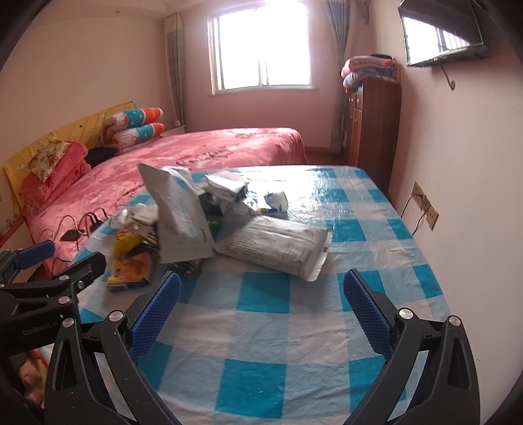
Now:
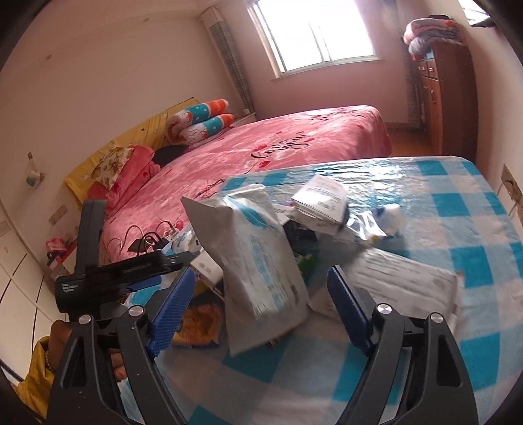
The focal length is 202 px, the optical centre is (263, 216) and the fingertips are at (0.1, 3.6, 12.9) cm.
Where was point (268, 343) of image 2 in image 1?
[185, 273]
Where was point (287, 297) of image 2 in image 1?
[198, 234]
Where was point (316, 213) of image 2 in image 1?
[220, 186]
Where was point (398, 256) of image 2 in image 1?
[280, 219]
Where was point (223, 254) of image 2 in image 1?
[161, 193]
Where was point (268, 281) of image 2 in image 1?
[186, 219]
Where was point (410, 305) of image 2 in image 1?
[285, 243]
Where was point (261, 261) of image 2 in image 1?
[183, 206]
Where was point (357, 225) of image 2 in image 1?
[252, 203]
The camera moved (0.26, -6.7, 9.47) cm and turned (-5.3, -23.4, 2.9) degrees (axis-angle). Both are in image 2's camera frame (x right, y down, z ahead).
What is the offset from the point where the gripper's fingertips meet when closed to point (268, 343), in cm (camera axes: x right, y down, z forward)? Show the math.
Match in image 1: (185, 273)
Lens distortion: too large to triangulate
Estimated depth: about 16.6 cm
Right of the camera: about 0.5 cm
Down from the camera: about 12.2 cm
From the fingertips = (right, down, depth) - fingertips = (0.5, 12.2, 16.6) - (0.1, 3.6, 12.9) = (0.4, 8.6, 3.7) cm
Between the fingers? no
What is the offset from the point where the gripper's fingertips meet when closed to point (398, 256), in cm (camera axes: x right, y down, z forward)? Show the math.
Match in image 1: (280, 219)
Lens distortion: too large to triangulate
Estimated depth: about 16.7 cm
Right of the camera: about 13.6 cm
Down from the camera: about 4.0 cm
From the fingertips = (right, down, depth) - fingertips = (13.6, 4.0, 16.7) - (0.1, 3.6, 12.9) = (13.5, 0.4, 3.8) cm
Between the fingers? no
